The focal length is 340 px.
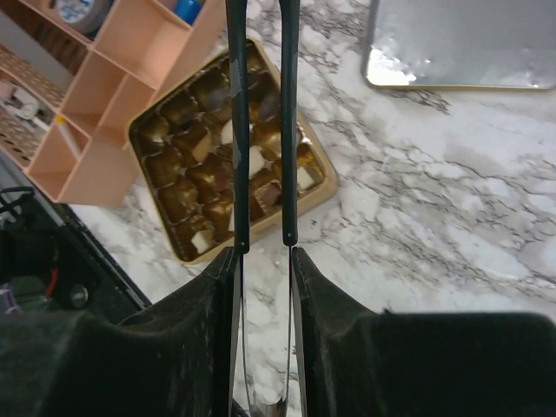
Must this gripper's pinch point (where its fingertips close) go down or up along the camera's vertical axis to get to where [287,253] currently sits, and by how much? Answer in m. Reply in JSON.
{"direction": "down", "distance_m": 0.026}

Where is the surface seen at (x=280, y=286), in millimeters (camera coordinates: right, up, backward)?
(-1, -82, -371)

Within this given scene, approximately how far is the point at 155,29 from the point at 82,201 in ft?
0.739

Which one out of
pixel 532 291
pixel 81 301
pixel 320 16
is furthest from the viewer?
pixel 81 301

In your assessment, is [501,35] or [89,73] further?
[89,73]

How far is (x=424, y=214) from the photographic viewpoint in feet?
1.074

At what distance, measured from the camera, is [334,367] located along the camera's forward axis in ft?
0.160

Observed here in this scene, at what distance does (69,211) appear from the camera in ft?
1.587

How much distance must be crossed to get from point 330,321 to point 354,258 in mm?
283

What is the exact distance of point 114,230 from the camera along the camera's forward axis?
45.3 centimetres

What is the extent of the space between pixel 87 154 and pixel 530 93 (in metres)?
0.441

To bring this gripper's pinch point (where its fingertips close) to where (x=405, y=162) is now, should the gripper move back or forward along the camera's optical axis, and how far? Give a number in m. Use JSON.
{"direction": "forward", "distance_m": 0.188}

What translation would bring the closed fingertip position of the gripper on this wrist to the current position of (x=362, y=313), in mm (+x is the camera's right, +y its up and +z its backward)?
(25, -4, 71)

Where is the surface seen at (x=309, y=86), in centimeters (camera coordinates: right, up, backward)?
(3.2, 13.8, -37.6)

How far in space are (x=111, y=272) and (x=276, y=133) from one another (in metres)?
0.293

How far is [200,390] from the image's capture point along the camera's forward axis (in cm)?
7.3

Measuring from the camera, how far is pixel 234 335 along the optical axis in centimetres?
12.0

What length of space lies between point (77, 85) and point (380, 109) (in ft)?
1.087

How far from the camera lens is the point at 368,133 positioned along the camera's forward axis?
0.351 m

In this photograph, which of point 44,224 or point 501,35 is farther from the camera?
point 44,224

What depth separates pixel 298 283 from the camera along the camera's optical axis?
0.102 m

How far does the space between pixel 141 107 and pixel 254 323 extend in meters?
0.294

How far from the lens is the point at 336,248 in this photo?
1.159ft

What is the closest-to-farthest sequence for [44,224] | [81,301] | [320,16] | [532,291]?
[532,291] < [320,16] < [81,301] < [44,224]

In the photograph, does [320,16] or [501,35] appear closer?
[501,35]

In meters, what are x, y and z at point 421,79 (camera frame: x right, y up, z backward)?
(0.140, 0.130, -0.334)

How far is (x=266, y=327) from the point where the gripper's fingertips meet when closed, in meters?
0.249
